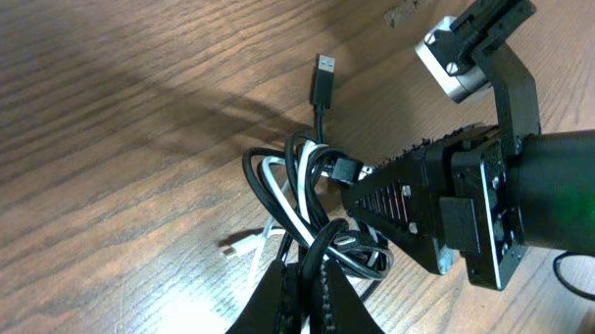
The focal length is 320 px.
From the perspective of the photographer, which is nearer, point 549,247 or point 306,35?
point 549,247

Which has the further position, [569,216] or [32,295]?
[32,295]

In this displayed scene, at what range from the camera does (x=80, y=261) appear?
17.3 centimetres

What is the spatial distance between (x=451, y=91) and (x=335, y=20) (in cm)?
13.2

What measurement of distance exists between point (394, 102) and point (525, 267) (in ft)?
0.736

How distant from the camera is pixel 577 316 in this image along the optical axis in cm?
34.4

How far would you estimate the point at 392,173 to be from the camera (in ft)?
0.569

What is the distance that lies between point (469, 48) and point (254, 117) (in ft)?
0.438

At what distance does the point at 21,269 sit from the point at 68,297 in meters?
0.026

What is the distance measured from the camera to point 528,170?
0.140 metres

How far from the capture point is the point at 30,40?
17.3 cm

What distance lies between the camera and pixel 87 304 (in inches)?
6.78

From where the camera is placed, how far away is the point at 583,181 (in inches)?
4.98

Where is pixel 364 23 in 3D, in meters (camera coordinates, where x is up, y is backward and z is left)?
(0.121, -0.264, -0.056)

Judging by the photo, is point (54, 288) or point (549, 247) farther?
point (54, 288)

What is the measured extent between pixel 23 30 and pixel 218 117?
110 mm

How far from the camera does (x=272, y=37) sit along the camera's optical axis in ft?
0.755

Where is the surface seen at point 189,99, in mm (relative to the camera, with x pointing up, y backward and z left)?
(43, -203, 68)

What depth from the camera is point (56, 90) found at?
176mm

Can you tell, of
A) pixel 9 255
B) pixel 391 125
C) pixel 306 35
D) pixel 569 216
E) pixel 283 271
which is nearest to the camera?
pixel 283 271

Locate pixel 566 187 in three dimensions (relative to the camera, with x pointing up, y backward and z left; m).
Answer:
(-0.009, -0.130, -0.113)

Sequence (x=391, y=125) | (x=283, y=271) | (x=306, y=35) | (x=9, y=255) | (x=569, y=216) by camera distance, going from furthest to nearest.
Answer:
(x=391, y=125)
(x=306, y=35)
(x=9, y=255)
(x=569, y=216)
(x=283, y=271)

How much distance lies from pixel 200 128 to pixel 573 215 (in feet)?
0.648
